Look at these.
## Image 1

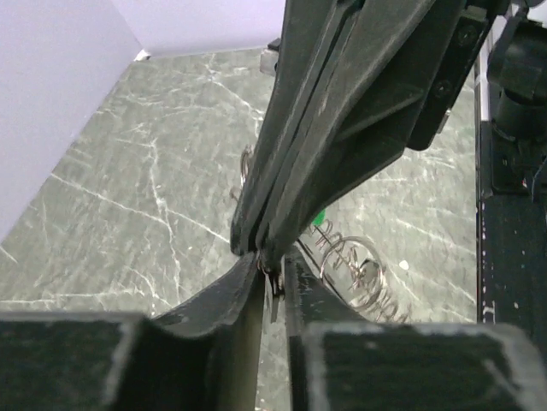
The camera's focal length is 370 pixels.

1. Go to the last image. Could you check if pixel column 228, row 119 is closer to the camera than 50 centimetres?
nope
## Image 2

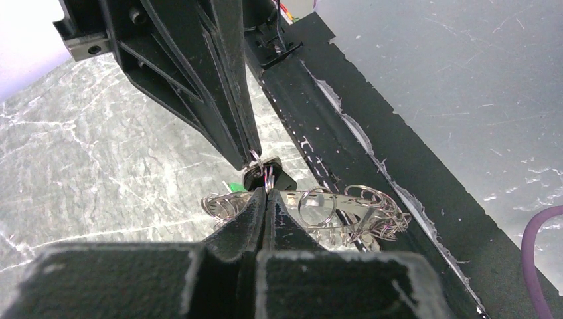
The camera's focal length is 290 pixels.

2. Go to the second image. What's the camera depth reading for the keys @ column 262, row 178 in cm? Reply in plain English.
It's 15.1 centimetres away.
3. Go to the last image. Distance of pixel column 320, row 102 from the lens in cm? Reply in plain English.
Maybe 36.8 centimetres.
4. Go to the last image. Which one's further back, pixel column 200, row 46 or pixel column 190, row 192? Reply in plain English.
Pixel column 190, row 192, it's more distant.
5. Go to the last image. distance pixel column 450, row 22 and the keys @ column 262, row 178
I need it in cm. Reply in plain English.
Estimated: 35.7 centimetres.
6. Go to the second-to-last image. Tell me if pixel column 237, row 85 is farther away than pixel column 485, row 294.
yep
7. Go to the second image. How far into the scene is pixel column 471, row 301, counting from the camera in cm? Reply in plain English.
Looks like 24.5 centimetres.
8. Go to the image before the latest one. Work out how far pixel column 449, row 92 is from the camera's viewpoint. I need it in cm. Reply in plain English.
Pixel column 449, row 92 sits about 12.7 centimetres away.
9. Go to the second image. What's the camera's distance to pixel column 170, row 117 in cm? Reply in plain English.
Estimated at 43.8 centimetres.
